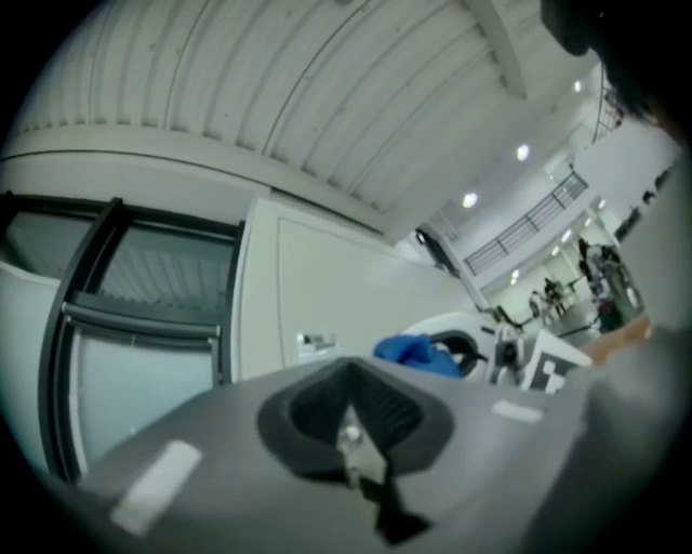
How far does the camera sit from the spot at x=441, y=248?

519.4 cm.

Is the camera closer to the spot at x=262, y=235 than to the spot at x=380, y=294?

Yes.

How far does the camera sit from the spot at x=464, y=153?

97.2 cm.

What's the spatial distance between the spot at x=262, y=235 and the spot at x=288, y=195?

105.2 cm.

Which of these is closer to the viewer: the spot at x=486, y=371 or the spot at x=288, y=195?

The spot at x=486, y=371.

What is the true 3D distance from the spot at x=441, y=248 to the spot at x=486, y=371?

609.4 cm.

